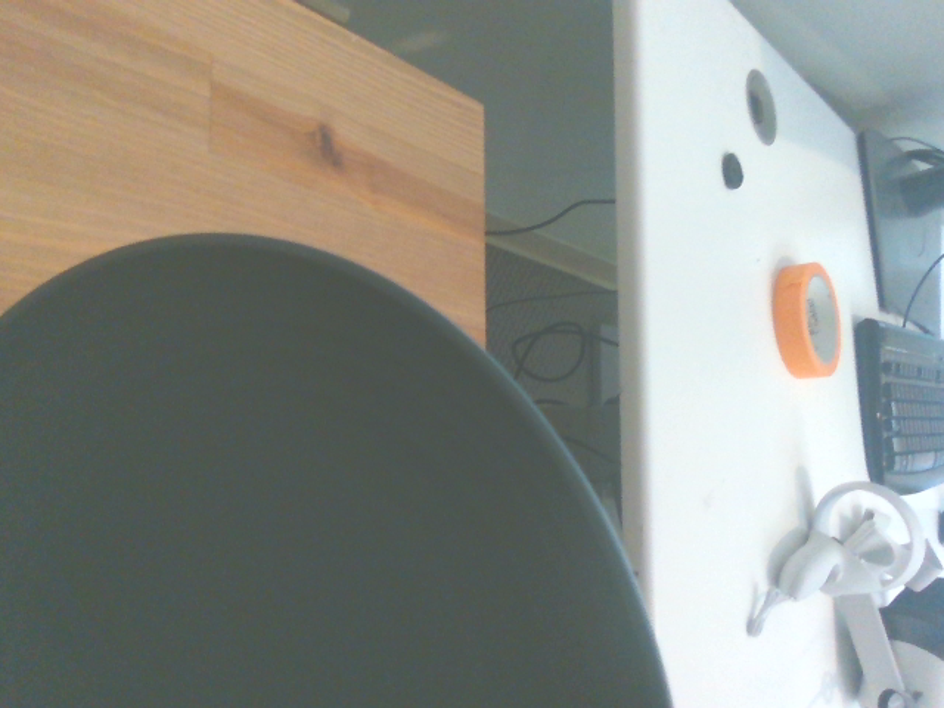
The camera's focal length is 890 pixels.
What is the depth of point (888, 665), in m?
0.768
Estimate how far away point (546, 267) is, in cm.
185.0
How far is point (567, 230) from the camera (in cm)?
166.4
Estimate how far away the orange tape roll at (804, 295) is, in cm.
77.9
